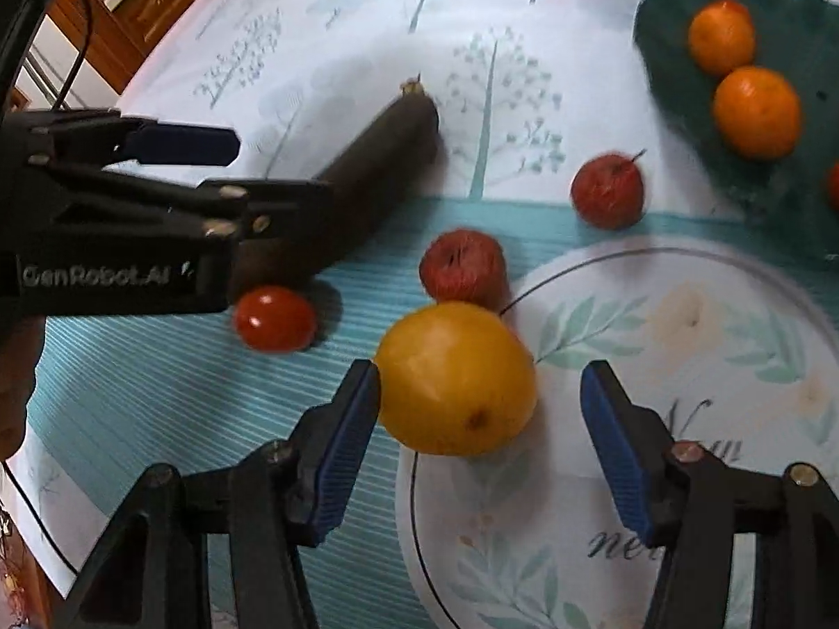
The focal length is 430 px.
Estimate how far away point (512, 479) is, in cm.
13.9
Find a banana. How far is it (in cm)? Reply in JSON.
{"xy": [375, 158], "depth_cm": 17.4}
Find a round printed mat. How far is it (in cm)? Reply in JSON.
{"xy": [721, 404], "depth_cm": 13.6}
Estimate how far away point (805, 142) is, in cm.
16.7
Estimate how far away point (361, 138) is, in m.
0.180
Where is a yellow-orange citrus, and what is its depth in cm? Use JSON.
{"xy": [455, 378], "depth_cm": 11.3}
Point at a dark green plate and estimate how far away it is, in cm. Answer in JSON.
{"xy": [819, 224], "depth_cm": 14.5}
